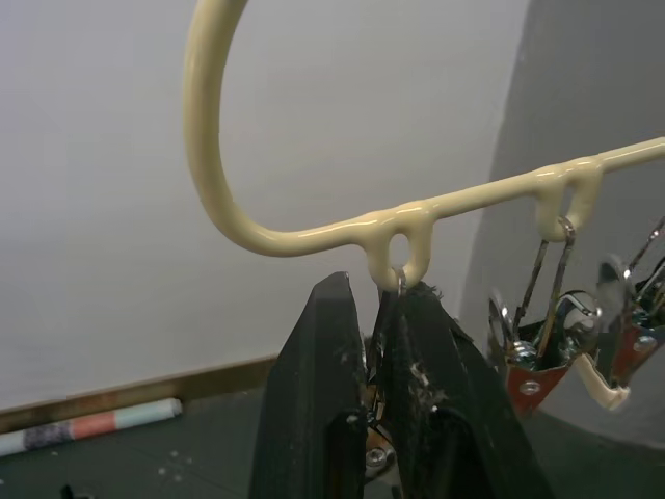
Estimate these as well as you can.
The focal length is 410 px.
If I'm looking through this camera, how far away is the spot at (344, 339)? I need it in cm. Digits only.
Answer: 7
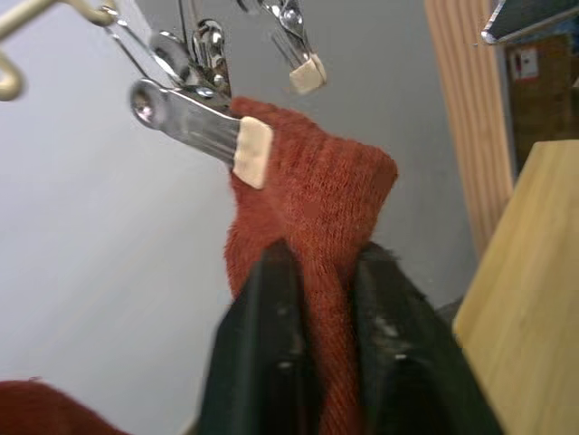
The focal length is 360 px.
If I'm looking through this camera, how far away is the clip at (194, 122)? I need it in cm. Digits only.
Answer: 12
